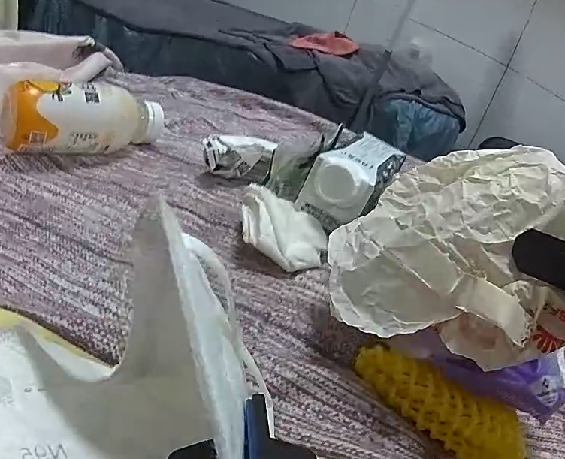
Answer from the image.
Depth of pixel (392, 136) from the viewer? A rough figure will do.
Answer: 95 cm
How far are pixel (457, 251) and pixel (427, 134) from each other? A rough figure will do.
Answer: 93 cm
Give me the range from the camera to pixel (89, 31). A rough figure will do.
Answer: 139 cm
What's the distance to pixel (26, 283) from the camera position? A rough figure will do.
Answer: 23 cm
how far apart pixel (26, 283) and pixel (308, 170)
A rough figure will do.
Answer: 22 cm
Is pixel (427, 134) less than 50 cm from the camera? Answer yes or no.
Answer: No
